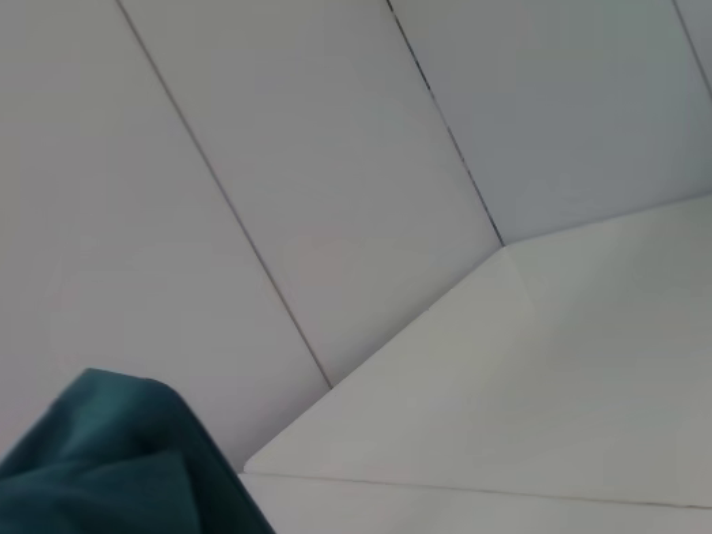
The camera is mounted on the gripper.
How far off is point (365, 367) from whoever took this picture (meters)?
1.089 meters or so.
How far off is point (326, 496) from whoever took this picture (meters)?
0.776 meters or so.
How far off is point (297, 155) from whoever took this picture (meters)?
1.108 meters or so.
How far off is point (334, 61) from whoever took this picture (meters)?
1.155 meters or so.
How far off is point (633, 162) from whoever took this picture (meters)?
1.087 meters or so.
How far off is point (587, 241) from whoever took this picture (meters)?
1.113 meters or so.
